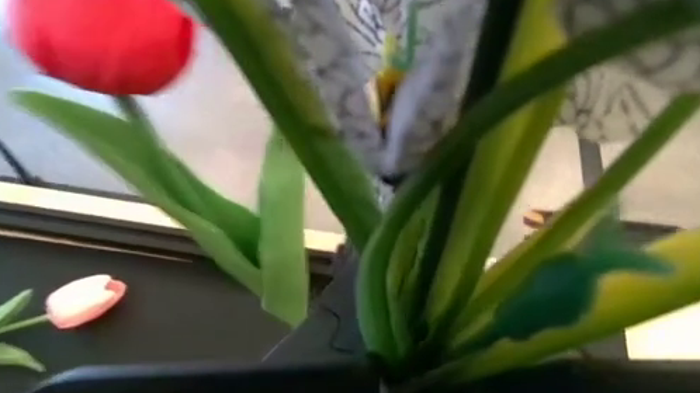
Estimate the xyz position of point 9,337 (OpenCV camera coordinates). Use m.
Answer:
(-0.257, 0.106, 0.349)

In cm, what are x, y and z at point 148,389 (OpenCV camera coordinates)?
(-1.5, 1.5, 3.5)

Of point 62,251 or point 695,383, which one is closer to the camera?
point 695,383

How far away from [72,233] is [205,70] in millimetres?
1385

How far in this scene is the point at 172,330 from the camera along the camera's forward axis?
1.164 feet

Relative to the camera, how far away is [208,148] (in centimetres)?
147.8

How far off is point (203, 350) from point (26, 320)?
0.139 m

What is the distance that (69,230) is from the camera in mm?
381

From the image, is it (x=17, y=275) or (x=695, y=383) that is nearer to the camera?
(x=695, y=383)

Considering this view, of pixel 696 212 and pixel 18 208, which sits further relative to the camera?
pixel 696 212

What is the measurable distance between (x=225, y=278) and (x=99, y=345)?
0.103 metres

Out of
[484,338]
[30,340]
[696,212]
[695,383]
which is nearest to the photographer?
[695,383]

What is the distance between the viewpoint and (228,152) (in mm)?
1473

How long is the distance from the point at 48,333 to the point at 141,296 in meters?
0.070

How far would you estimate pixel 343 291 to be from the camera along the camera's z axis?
0.262ft

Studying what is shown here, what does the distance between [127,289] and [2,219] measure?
12.5 cm

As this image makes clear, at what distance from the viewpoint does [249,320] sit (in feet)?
1.179

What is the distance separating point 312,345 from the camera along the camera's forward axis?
6.2 centimetres

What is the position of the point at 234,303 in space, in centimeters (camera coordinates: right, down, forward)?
(-9.1, 8.5, 36.5)

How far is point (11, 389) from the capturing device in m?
0.333

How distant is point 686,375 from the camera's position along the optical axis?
0.116 feet

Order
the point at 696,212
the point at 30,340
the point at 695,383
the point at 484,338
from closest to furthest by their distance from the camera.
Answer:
1. the point at 695,383
2. the point at 484,338
3. the point at 30,340
4. the point at 696,212

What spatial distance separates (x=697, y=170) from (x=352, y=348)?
5.910 feet
